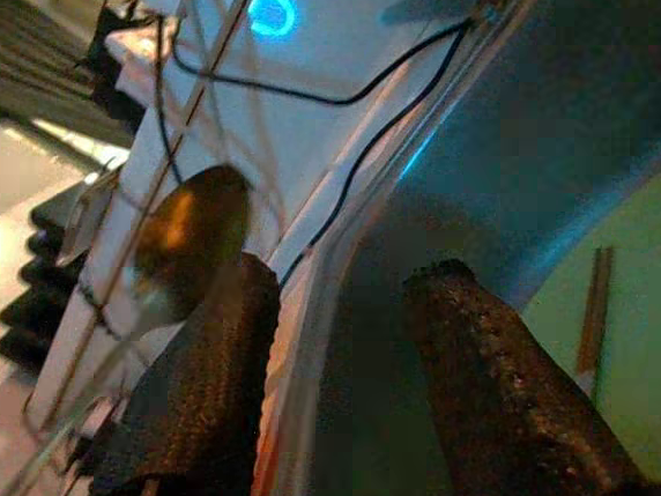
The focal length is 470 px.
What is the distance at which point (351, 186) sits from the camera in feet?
1.68

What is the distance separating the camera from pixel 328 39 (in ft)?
1.48

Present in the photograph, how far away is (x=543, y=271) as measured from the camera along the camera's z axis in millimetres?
402

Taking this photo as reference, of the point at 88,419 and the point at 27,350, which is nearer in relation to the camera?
the point at 88,419

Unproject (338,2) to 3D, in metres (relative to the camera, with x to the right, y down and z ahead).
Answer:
(0.007, -0.233, 0.433)

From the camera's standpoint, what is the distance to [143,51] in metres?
0.47

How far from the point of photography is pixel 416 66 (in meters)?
0.45

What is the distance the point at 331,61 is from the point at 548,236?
10.44 inches

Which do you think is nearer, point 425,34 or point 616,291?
point 616,291

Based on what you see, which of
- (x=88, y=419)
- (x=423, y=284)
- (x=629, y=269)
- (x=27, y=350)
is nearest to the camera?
(x=423, y=284)

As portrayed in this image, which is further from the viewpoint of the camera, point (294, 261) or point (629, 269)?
point (294, 261)

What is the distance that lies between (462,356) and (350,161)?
1.460 ft

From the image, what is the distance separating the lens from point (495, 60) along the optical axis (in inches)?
14.41

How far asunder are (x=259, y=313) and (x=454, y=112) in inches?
13.83

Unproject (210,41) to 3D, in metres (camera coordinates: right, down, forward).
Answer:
(-0.118, -0.204, 0.446)

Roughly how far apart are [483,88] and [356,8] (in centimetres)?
15.1

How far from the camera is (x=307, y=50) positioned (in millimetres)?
458

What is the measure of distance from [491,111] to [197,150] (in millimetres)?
314

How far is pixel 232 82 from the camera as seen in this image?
48.0 centimetres

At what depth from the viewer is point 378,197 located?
426 millimetres

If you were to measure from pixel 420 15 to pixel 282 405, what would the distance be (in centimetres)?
31.6

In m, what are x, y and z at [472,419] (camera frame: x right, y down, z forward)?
(0.021, 0.026, 0.070)

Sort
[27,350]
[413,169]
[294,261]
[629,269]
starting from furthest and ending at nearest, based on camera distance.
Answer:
[27,350], [294,261], [413,169], [629,269]
